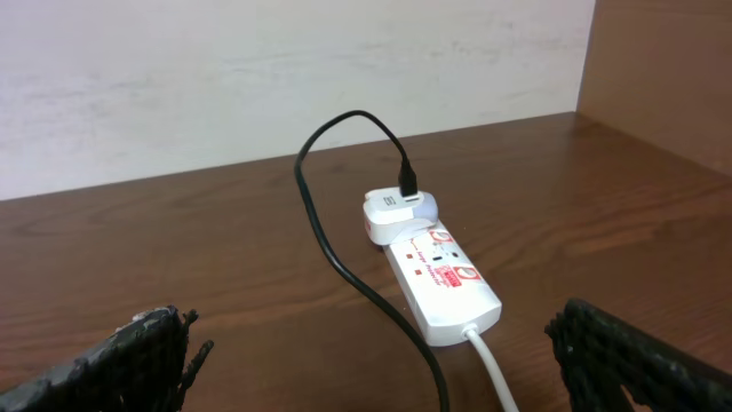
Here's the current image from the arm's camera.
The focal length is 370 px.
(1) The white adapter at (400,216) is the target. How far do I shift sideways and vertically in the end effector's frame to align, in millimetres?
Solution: right: 33, down: 81
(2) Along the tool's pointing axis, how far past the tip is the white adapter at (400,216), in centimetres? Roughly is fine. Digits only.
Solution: 23
